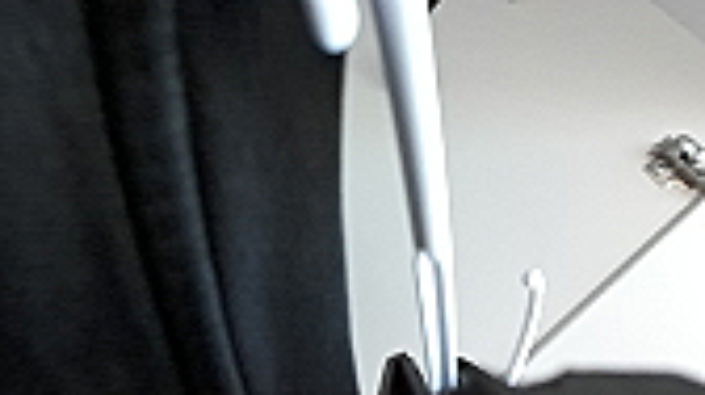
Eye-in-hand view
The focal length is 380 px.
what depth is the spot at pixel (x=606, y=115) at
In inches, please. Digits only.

14.6

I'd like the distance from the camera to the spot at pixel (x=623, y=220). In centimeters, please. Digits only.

35.3

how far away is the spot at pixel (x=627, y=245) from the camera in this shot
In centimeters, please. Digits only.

35.0

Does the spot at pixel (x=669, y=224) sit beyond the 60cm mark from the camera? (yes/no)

no

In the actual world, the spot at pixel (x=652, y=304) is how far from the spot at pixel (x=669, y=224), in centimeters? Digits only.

7.6

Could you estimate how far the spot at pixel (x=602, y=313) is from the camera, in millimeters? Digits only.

343

